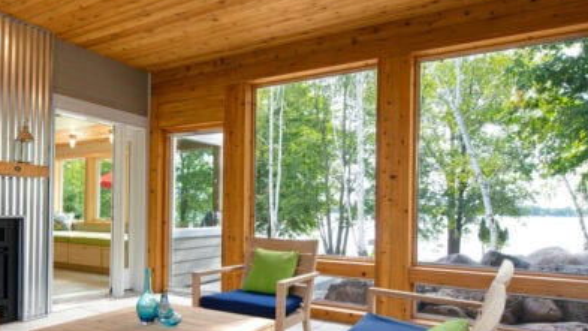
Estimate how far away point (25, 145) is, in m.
4.146
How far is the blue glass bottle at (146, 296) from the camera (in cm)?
259.2
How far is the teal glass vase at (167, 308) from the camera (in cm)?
258.4
